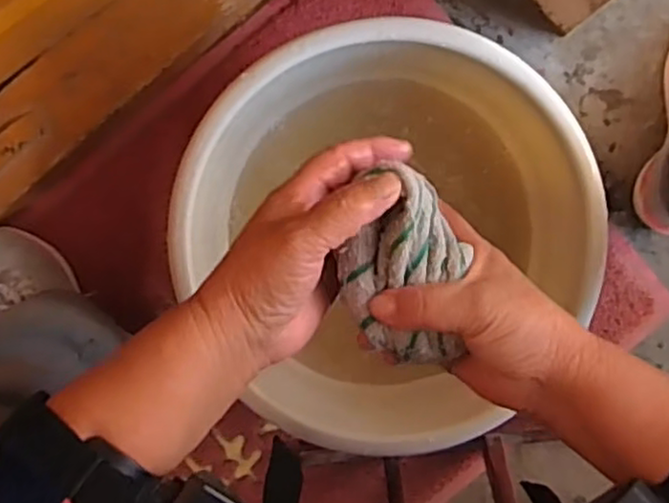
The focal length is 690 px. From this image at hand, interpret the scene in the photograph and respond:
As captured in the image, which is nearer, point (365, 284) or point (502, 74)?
point (365, 284)

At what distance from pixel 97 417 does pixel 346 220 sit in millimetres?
144

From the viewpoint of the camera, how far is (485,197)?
727 millimetres

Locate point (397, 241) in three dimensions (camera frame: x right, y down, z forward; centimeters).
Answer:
(3.3, -0.5, 35.9)

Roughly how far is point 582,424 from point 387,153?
180 millimetres

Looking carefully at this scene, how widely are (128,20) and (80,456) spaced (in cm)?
51.7

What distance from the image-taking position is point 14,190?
2.353 ft

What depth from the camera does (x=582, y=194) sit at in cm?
60.8

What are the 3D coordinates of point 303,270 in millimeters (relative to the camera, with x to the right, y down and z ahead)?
(-15, 9, 331)

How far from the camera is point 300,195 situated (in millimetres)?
368

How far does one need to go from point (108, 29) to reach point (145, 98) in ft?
0.25

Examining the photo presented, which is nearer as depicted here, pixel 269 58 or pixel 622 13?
pixel 269 58

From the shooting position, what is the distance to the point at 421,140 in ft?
2.37

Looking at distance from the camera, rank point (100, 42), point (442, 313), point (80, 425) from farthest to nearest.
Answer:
point (100, 42) > point (442, 313) > point (80, 425)

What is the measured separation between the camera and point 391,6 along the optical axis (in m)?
0.74

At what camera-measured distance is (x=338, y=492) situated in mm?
772

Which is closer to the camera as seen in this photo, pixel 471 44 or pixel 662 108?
pixel 471 44

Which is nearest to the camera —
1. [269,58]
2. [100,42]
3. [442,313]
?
[442,313]

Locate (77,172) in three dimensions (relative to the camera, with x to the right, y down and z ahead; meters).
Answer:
(-0.269, -0.083, 0.728)

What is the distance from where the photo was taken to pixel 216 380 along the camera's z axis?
0.33m

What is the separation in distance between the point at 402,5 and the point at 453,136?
6.00 inches

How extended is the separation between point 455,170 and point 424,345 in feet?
1.27

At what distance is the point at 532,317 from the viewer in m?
0.35
